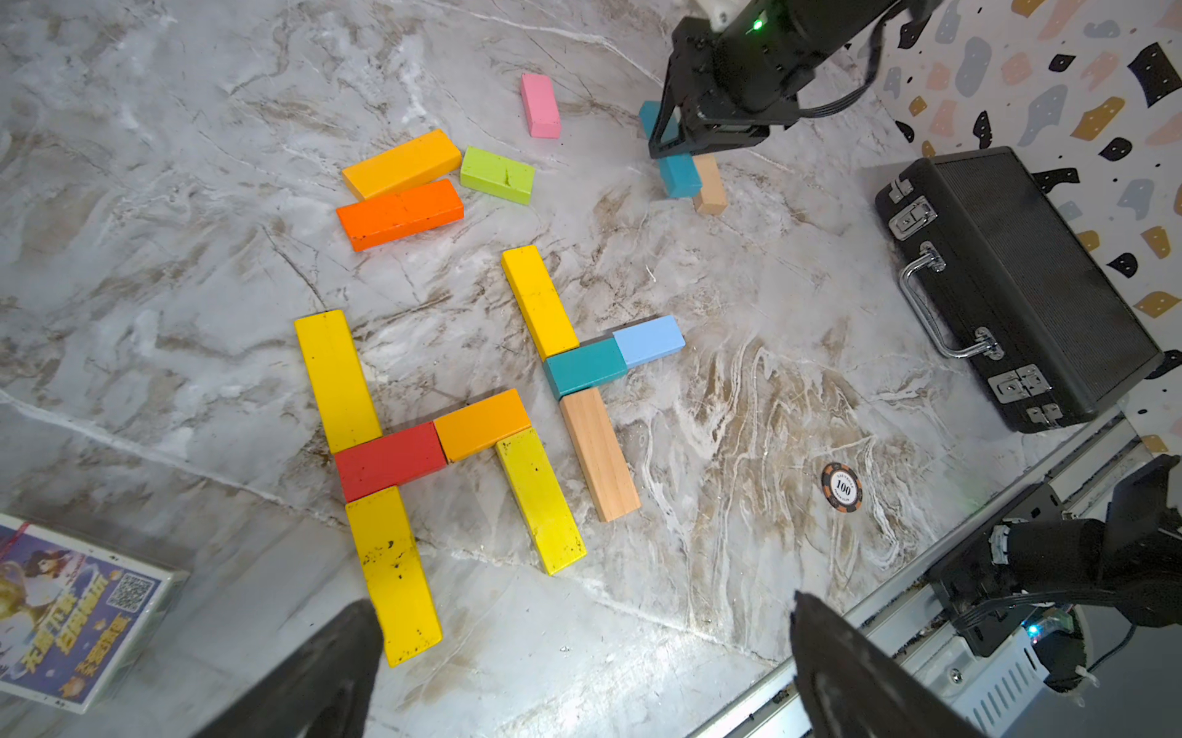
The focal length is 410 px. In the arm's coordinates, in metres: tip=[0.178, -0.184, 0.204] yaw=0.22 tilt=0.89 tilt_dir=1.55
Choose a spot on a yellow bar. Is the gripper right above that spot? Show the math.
Yellow bar: at (540, 299)
Spot straight below the gripper: (496, 584)
Gap right in the image ≈ 0.017 m
Gap up in the image ≈ 0.191 m
Image right, in the arm's axes = (cos(yaw), sin(yaw)) = (cos(0.22), sin(0.22)) = (0.976, 0.218)
Image up, in the arm's axes = (-sin(yaw), cos(yaw)) = (-0.218, 0.976)
Move = gap right · image right + gap up · image up = 0.017 · (0.976, 0.218) + 0.191 · (-0.218, 0.976) = (-0.025, 0.190) m
Target = tip + move = (0.178, -0.184) + (-0.025, 0.190) = (0.153, 0.006) m
Distance to move = √((-0.025)² + 0.190²) = 0.192 m
Lined up (within 0.02 m)? 0.192 ≥ 0.02, so no
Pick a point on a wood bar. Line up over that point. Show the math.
Wood bar: at (601, 453)
Spot straight below the gripper: (496, 584)
Gap right in the image ≈ 0.067 m
Gap up in the image ≈ 0.080 m
Image right, in the arm's axes = (cos(yaw), sin(yaw)) = (cos(0.22), sin(0.22)) = (0.976, 0.218)
Image up, in the arm's axes = (-sin(yaw), cos(yaw)) = (-0.218, 0.976)
Move = gap right · image right + gap up · image up = 0.067 · (0.976, 0.218) + 0.080 · (-0.218, 0.976) = (0.048, 0.093) m
Target = tip + move = (0.178, -0.184) + (0.048, 0.093) = (0.226, -0.091) m
Distance to move = √(0.048² + 0.093²) = 0.105 m
Lined up to begin with (within 0.02 m)? 0.105 ≥ 0.02, so no
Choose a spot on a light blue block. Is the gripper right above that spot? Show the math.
Light blue block: at (651, 339)
Spot straight below the gripper: (496, 584)
Gap right in the image ≈ 0.110 m
Gap up in the image ≈ 0.171 m
Image right, in the arm's axes = (cos(yaw), sin(yaw)) = (cos(0.22), sin(0.22)) = (0.976, 0.218)
Image up, in the arm's axes = (-sin(yaw), cos(yaw)) = (-0.218, 0.976)
Move = gap right · image right + gap up · image up = 0.110 · (0.976, 0.218) + 0.171 · (-0.218, 0.976) = (0.070, 0.191) m
Target = tip + move = (0.178, -0.184) + (0.070, 0.191) = (0.248, 0.007) m
Distance to move = √(0.070² + 0.191²) = 0.203 m
Lined up (within 0.02 m)? 0.203 ≥ 0.02, so no
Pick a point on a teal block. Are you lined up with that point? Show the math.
Teal block: at (586, 367)
Spot straight below the gripper: (496, 584)
Gap right in the image ≈ 0.054 m
Gap up in the image ≈ 0.142 m
Image right, in the arm's axes = (cos(yaw), sin(yaw)) = (cos(0.22), sin(0.22)) = (0.976, 0.218)
Image up, in the arm's axes = (-sin(yaw), cos(yaw)) = (-0.218, 0.976)
Move = gap right · image right + gap up · image up = 0.054 · (0.976, 0.218) + 0.142 · (-0.218, 0.976) = (0.022, 0.150) m
Target = tip + move = (0.178, -0.184) + (0.022, 0.150) = (0.200, -0.034) m
Distance to move = √(0.022² + 0.150²) = 0.152 m
Lined up (within 0.02 m)? 0.152 ≥ 0.02, so no
